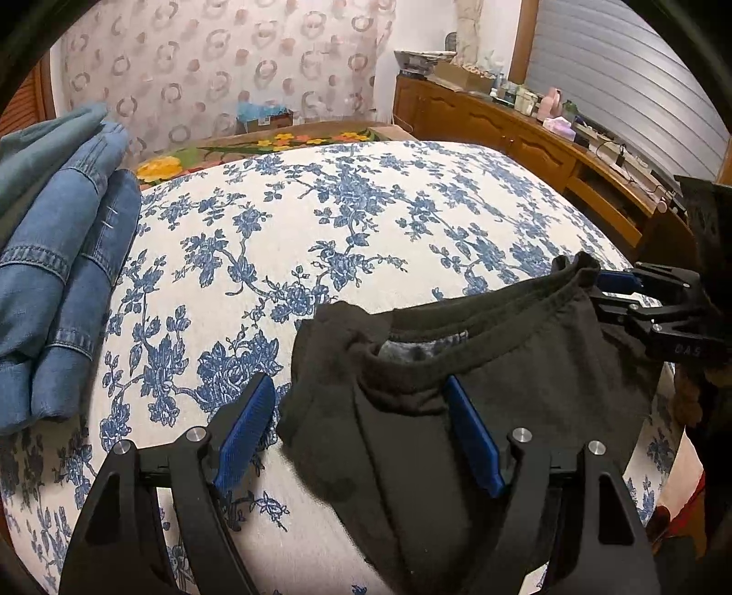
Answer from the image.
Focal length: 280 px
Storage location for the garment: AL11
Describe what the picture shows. Grippers with blue pads are handling a dark garment on a surface covered in blue-and-white floral fabric, with folded clothes to the left and a wooden cabinet in the background.
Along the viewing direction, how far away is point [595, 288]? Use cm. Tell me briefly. It's roughly 15.1 cm from the lens.
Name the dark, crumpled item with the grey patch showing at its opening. A dark garment
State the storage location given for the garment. The garment's storage location is AL11.
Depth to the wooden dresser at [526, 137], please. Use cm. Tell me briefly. Depth: 100.0 cm.
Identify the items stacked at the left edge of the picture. Folded denim clothes
